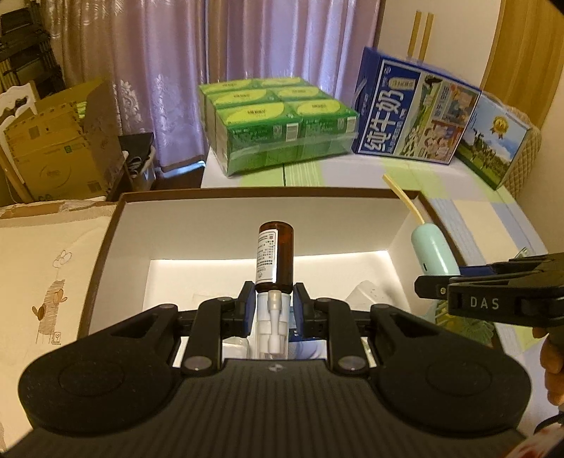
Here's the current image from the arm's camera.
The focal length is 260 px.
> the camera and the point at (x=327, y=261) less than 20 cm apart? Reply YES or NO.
NO
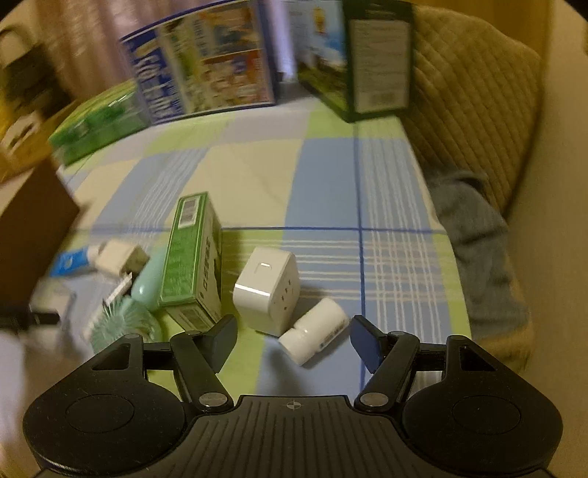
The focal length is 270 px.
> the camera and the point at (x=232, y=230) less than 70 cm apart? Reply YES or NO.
YES
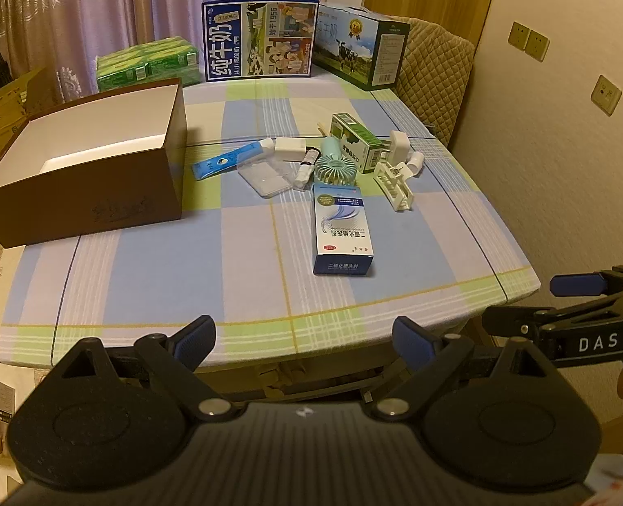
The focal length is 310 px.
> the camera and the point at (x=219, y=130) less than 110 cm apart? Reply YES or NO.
YES
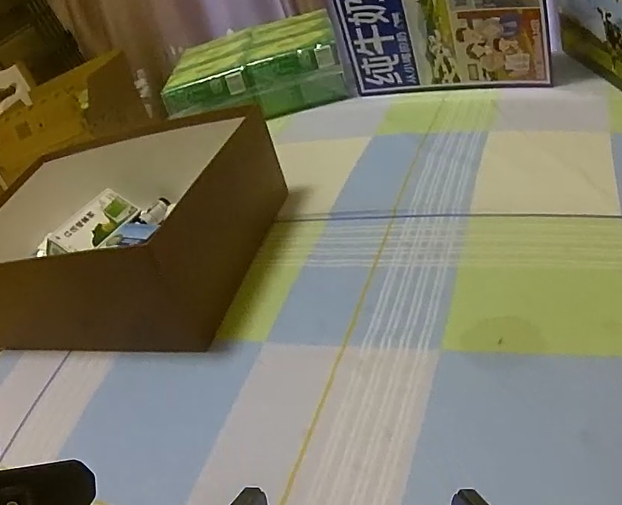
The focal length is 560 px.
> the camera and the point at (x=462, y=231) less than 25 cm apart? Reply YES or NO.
NO
